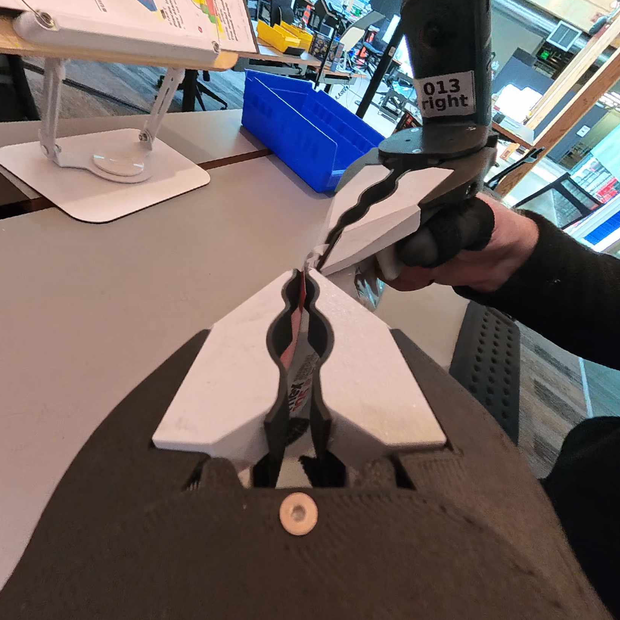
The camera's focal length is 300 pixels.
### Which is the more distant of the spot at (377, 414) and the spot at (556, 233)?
spot at (556, 233)

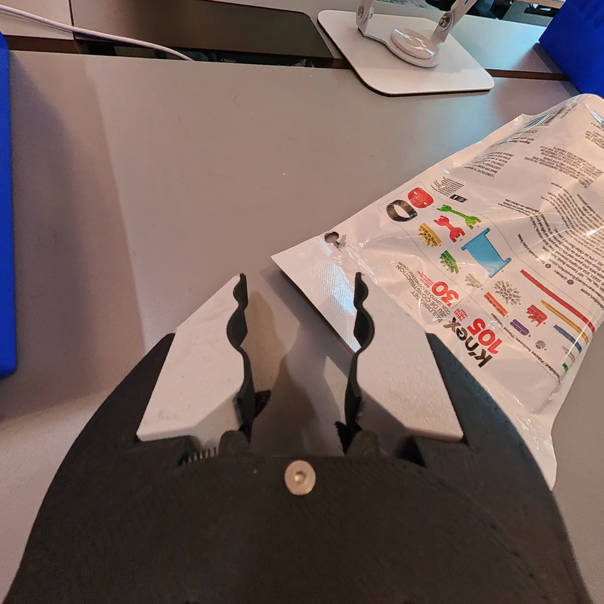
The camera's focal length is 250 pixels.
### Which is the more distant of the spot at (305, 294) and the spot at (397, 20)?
spot at (397, 20)

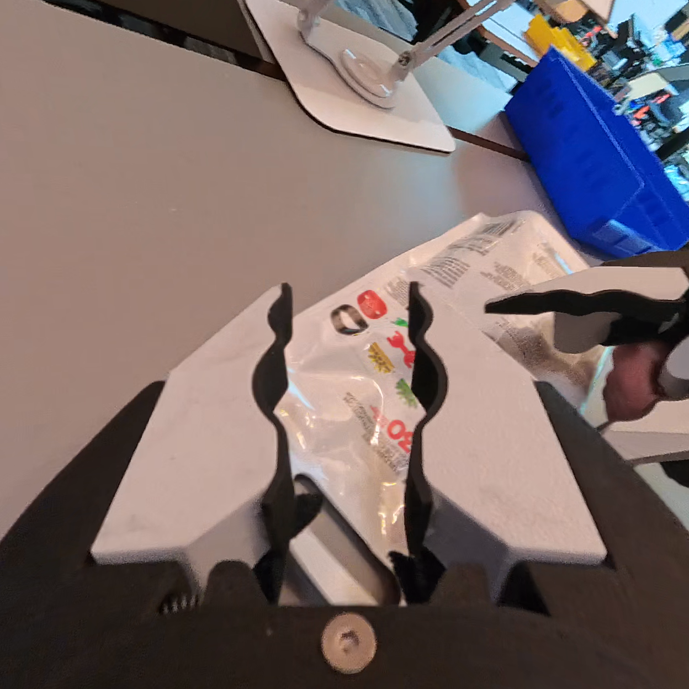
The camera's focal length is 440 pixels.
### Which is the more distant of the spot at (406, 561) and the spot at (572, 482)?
spot at (406, 561)

